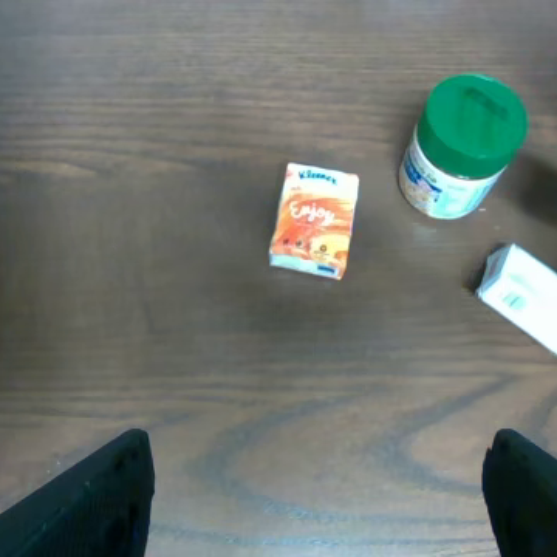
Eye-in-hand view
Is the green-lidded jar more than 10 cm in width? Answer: No
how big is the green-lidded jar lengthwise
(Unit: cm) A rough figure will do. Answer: Approx. 10 cm
